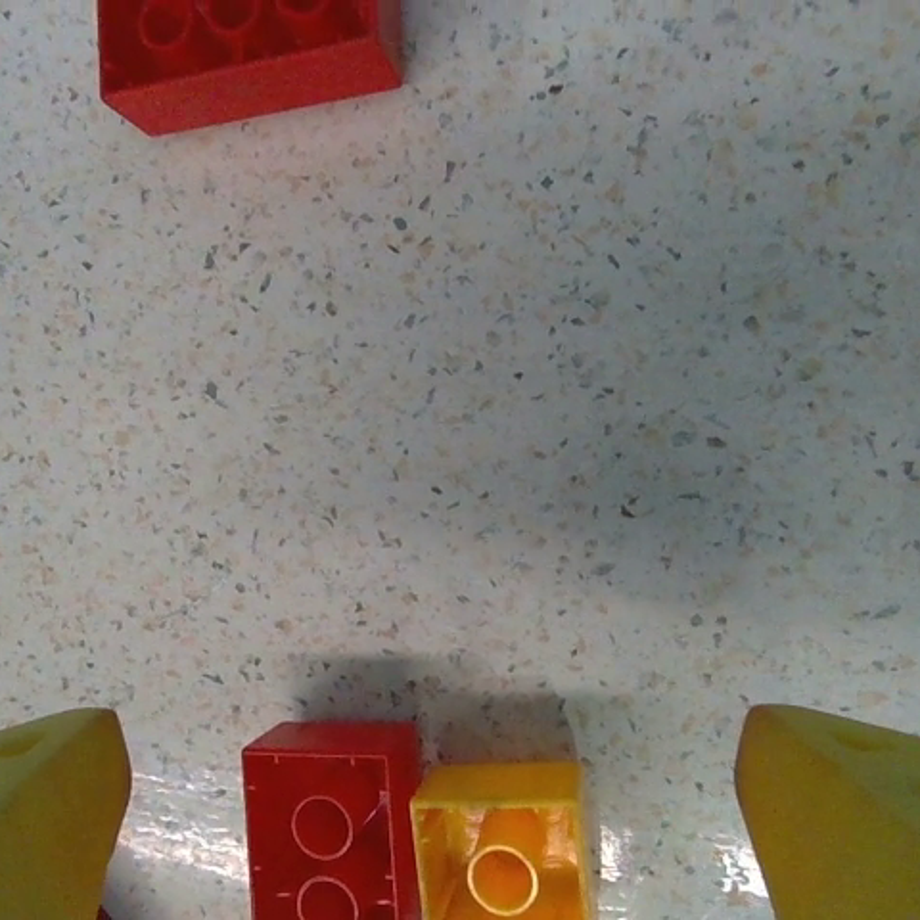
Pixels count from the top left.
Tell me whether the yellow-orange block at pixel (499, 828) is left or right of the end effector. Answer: right
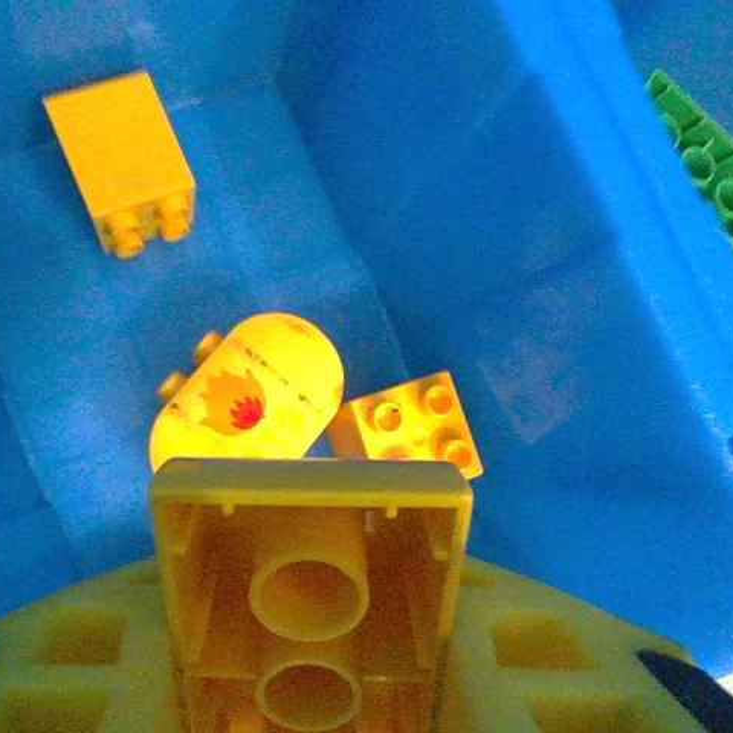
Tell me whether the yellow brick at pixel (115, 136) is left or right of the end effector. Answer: left
